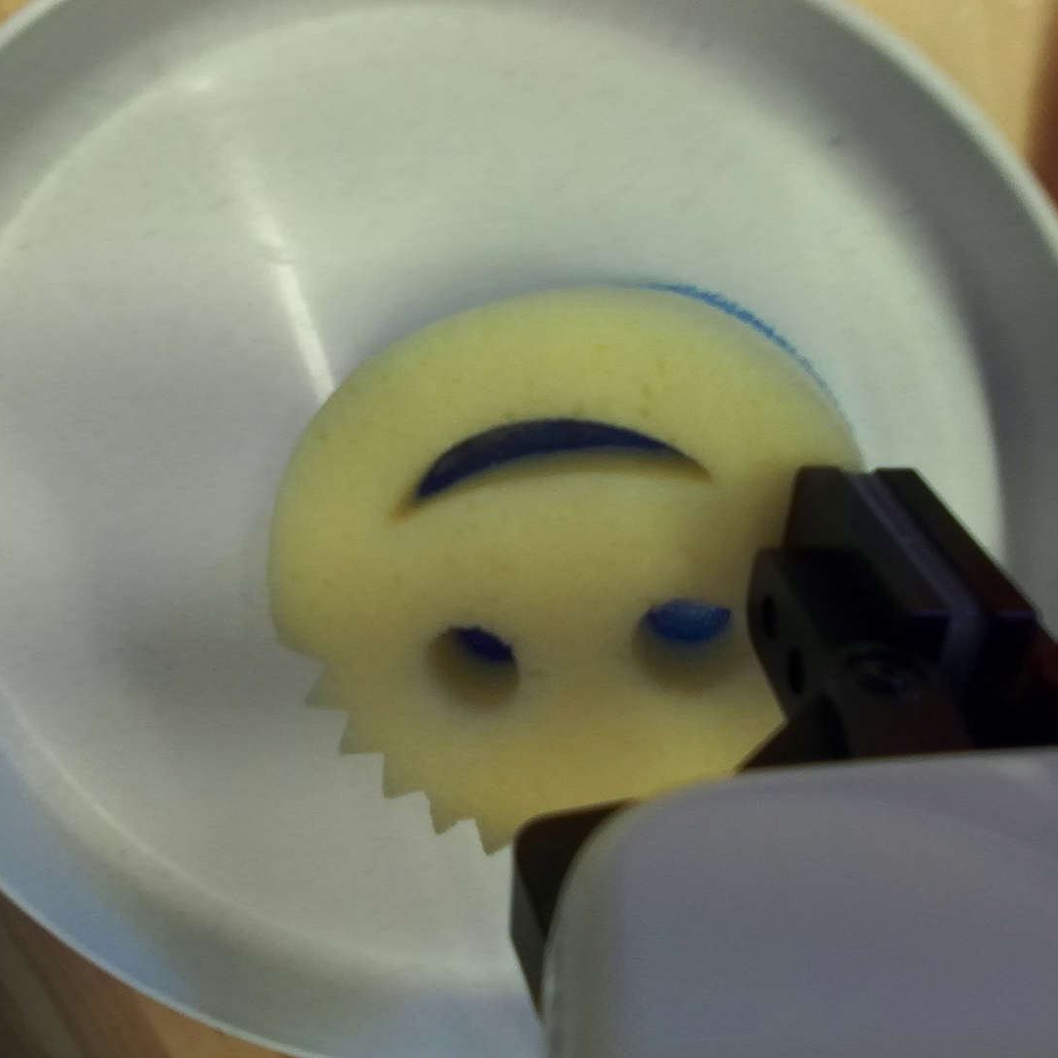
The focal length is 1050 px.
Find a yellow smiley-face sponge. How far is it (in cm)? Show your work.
Position in the image: (515, 529)
Edges: (287, 645), (858, 456)
Apparent size = sqrt((858 - 287)^2 + (645 - 456)^2) = 601 px
Real size ≈ 9.4 cm
Depth = focal length * real size / apparent size = 1050 * 9.4 / 601 = 16.4 cm
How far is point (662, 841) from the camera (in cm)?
7.5
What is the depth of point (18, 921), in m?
0.279
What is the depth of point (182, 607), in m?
0.231
